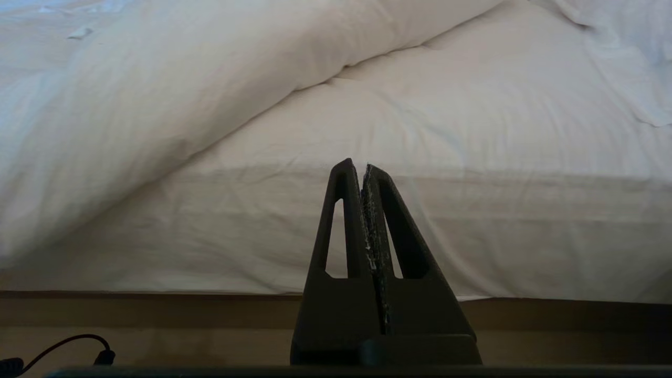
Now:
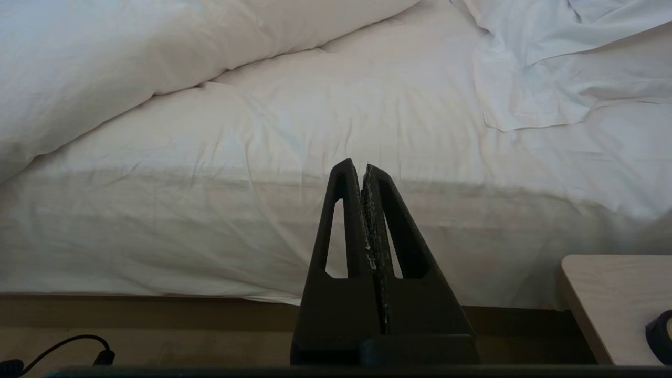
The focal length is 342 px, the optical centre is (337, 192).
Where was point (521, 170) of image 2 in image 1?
out of view
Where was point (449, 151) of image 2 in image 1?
[608, 146]
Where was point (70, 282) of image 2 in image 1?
[188, 282]
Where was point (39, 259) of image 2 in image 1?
[165, 259]
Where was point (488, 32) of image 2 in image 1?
[588, 28]
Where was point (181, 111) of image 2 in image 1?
[324, 107]
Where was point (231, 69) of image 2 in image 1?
[351, 65]
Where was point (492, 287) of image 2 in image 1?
[625, 282]
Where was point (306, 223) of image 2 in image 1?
[459, 219]
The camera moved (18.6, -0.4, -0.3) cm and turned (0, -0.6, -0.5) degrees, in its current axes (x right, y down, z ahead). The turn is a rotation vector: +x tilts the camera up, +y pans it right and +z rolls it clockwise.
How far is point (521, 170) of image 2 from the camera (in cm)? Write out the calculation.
Same point in image 1: out of view, so can't triangulate
Depth ≈ 37.7 cm
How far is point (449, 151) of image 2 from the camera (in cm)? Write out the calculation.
Same point in image 1: (608, 146)
Lens distortion: small
Without the rotation = (608, 146) rotated by (0, 0.6, 0.5) degrees = (614, 148)
Shift in x = 614 - 449 = 165 px
Pixels from centre = 614 - 337 = 277 px
Depth = (focal length × move right - pixels from centre × move ahead) / shift = (342 × 18.6 - 277 × (-0.3)) / 165 = (6361.2 - (-83.1)) / 165 = 6444.3 / 165 = 39.1 cm
